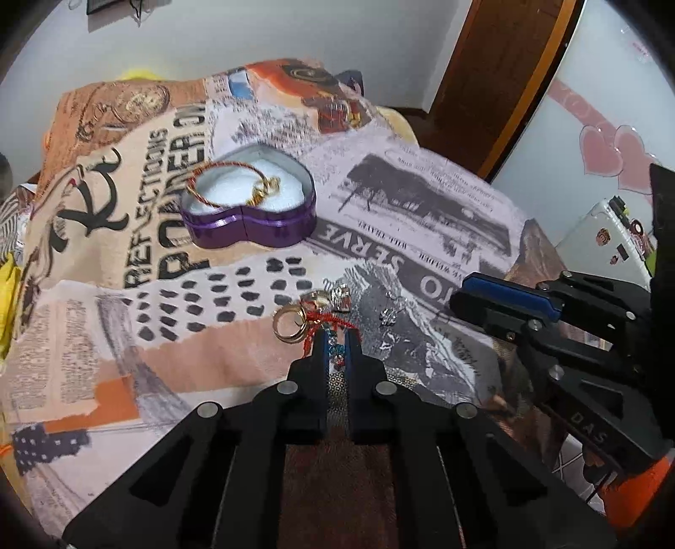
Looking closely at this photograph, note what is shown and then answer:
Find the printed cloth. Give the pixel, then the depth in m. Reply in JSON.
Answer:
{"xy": [422, 203], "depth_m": 0.223}

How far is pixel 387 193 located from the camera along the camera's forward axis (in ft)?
0.75

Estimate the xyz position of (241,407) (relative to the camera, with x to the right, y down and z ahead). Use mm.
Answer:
(-31, 44, 72)

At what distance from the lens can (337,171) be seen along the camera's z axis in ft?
0.79

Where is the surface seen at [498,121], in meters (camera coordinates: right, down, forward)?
(1.100, -1.035, 1.309)

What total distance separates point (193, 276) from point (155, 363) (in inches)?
2.71

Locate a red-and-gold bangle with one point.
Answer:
(230, 182)

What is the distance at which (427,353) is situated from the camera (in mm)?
145

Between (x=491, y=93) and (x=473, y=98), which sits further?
(x=473, y=98)

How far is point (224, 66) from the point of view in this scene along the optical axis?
907 millimetres

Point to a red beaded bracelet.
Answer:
(333, 323)

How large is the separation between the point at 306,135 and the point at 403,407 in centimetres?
32.3

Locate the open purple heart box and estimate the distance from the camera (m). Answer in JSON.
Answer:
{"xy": [249, 211], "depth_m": 0.160}

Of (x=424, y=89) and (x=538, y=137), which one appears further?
(x=424, y=89)

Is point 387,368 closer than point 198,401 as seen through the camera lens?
No

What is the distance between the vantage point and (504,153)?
92.5cm

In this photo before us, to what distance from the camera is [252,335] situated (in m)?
0.14

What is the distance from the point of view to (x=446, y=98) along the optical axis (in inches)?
62.78

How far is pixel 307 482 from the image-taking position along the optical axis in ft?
0.30

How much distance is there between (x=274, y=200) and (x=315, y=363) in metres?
0.12

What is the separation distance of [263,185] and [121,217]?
140mm
